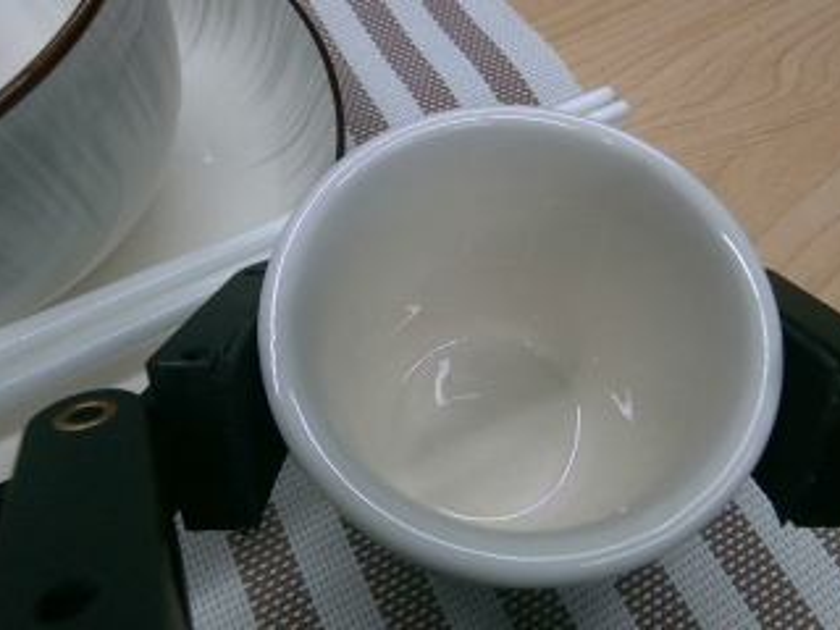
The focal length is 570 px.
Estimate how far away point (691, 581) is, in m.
0.121
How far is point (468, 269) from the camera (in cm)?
10.5
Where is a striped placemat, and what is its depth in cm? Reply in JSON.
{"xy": [431, 56], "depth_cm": 18.4}
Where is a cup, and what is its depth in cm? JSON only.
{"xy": [521, 334], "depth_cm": 12.0}
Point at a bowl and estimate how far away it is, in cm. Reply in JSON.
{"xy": [38, 156], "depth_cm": 8.0}
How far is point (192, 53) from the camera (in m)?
0.167
